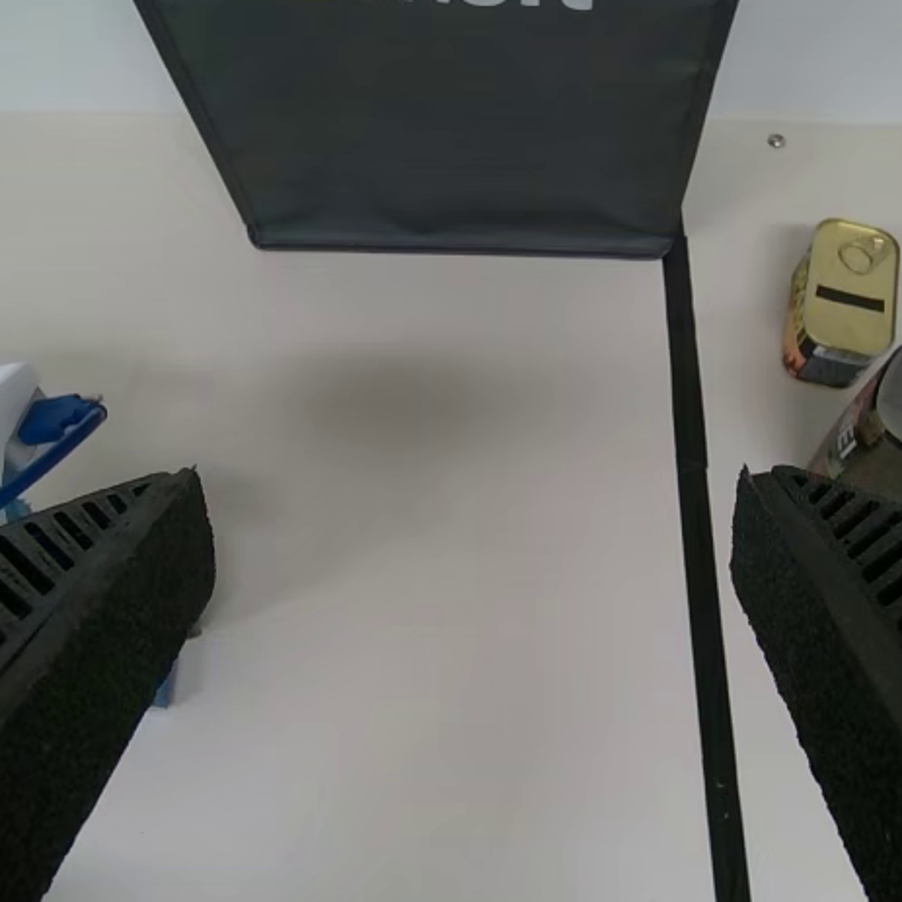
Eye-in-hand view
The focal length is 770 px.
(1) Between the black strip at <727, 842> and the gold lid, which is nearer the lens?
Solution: The black strip is closer to the camera.
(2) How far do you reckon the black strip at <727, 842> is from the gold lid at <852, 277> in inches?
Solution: Somewhere around 13.4 inches.
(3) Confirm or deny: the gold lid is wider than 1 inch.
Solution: yes
